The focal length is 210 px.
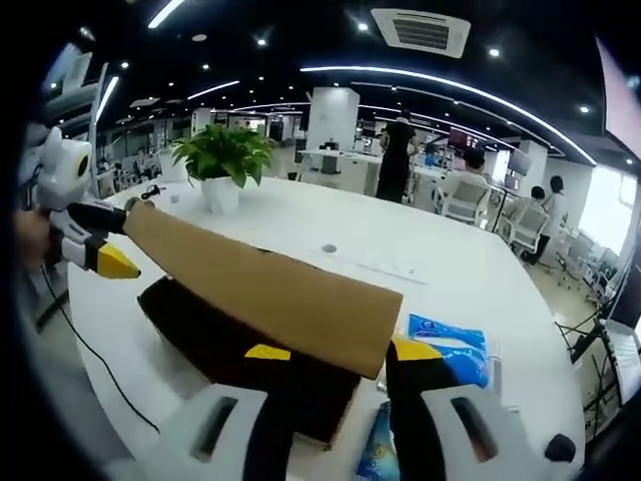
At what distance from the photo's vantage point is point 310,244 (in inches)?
21.50

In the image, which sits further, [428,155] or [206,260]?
[428,155]

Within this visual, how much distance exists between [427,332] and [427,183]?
9.667 ft

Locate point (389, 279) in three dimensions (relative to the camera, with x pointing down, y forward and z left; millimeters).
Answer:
(76, 452, -114)

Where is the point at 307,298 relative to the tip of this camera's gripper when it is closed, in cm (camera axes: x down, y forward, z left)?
(-3.1, -3.3, 2.5)

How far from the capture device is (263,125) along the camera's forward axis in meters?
5.50

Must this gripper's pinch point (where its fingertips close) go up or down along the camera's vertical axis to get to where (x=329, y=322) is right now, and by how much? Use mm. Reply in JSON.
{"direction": "up", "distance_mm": 22}

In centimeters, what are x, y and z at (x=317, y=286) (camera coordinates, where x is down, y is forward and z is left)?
(2.0, 9.9, 0.9)

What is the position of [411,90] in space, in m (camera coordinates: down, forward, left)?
(-3.785, 3.942, -1.814)

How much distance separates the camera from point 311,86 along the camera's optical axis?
4555mm

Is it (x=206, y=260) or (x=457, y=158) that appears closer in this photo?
(x=206, y=260)

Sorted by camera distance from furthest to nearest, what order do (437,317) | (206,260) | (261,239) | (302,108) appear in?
(302,108)
(261,239)
(437,317)
(206,260)

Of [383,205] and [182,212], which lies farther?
[383,205]

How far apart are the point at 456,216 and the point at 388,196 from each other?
978mm

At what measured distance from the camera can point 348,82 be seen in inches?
166.87

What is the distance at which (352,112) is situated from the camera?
4.89 metres

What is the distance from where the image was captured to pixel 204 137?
1.700ft

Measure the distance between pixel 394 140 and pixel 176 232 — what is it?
2.75 m

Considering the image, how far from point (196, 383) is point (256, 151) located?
66.7 centimetres

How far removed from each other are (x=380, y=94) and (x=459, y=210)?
4748 millimetres

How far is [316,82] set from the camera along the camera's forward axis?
430.7 cm

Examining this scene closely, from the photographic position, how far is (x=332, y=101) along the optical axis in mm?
4655

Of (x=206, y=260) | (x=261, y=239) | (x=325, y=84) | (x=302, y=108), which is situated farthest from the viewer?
(x=302, y=108)

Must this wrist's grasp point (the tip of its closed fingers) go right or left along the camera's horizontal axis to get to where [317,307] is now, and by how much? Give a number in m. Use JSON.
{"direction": "left", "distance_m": 0.020}

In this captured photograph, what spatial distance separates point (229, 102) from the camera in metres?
5.10

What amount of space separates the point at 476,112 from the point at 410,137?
3.92 m

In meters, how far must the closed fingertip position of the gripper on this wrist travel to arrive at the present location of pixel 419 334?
0.17
